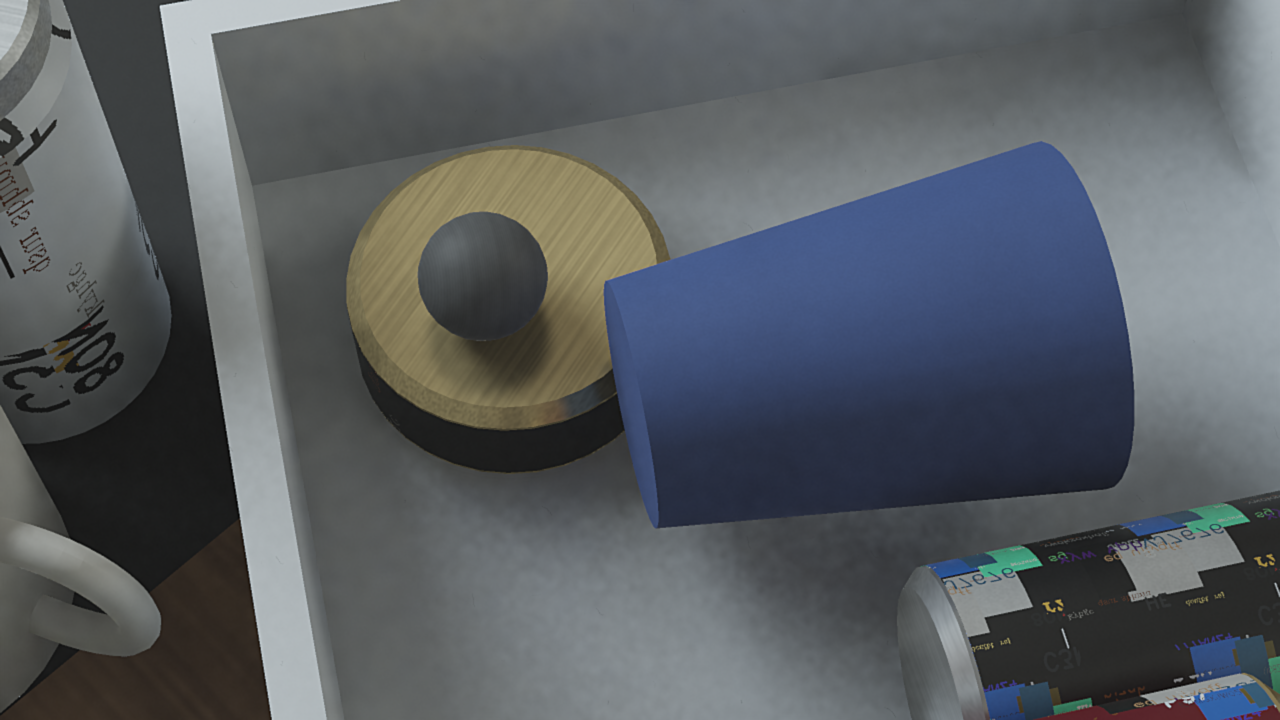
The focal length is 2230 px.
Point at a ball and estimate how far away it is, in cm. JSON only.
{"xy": [482, 276], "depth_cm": 54.2}
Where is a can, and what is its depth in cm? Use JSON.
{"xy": [525, 373], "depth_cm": 56.4}
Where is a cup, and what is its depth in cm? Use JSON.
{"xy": [882, 353], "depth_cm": 50.5}
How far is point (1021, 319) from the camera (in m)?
0.50
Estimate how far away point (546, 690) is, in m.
0.56
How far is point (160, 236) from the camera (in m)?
0.63
